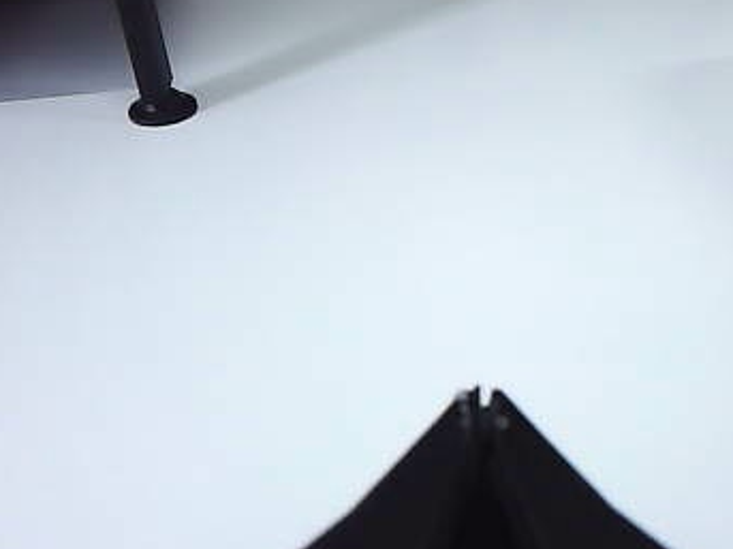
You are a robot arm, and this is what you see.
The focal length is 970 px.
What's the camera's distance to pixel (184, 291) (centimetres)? 33.2 centimeters
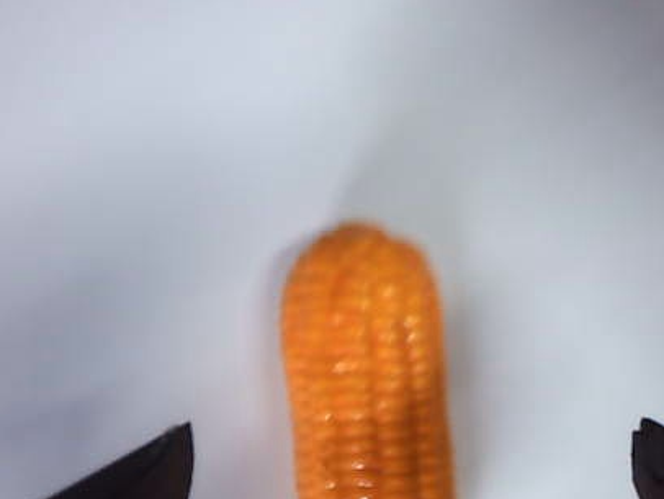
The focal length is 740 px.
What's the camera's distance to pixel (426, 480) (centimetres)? 19.5 centimeters
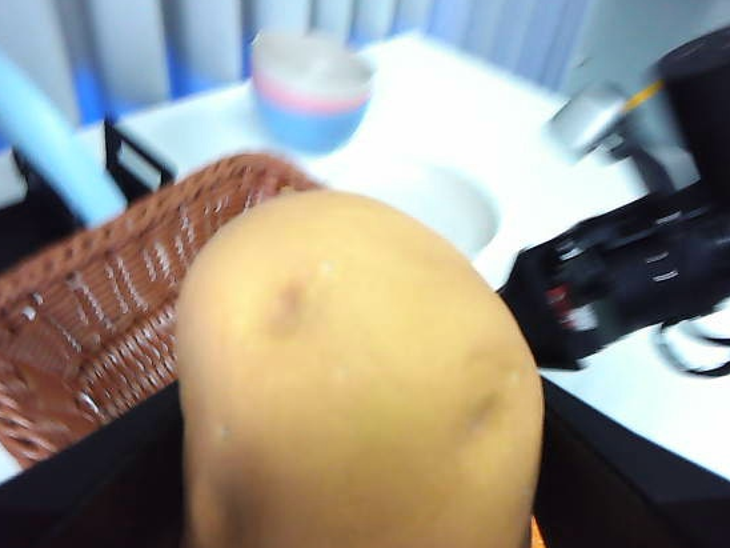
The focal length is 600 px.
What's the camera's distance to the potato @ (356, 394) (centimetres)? 7.7 centimeters
